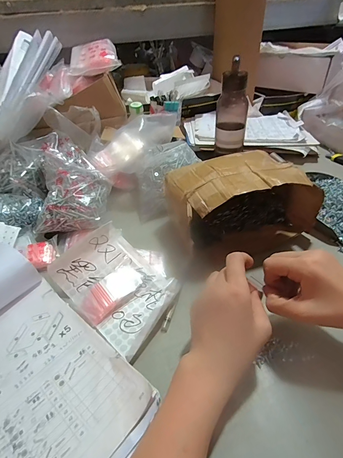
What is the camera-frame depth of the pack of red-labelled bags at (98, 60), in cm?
69.5
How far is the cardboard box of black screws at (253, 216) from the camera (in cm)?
49.4
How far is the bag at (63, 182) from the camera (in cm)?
57.4
